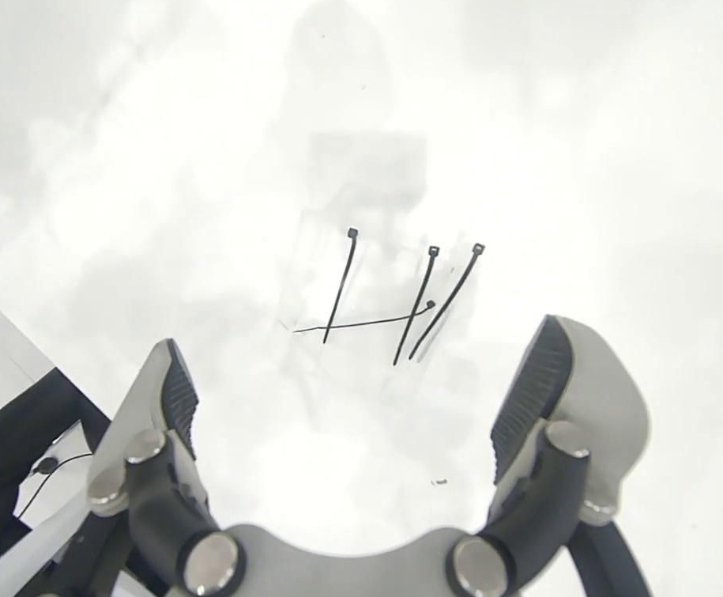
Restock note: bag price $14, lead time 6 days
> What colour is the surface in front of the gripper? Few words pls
white
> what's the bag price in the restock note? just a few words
$14 per bag
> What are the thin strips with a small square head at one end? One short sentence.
They are zip ties.
> What's the depth to the spot at (626, 173)? Tell me briefly.
Approximately 190 mm.
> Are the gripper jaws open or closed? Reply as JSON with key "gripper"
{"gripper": "open"}
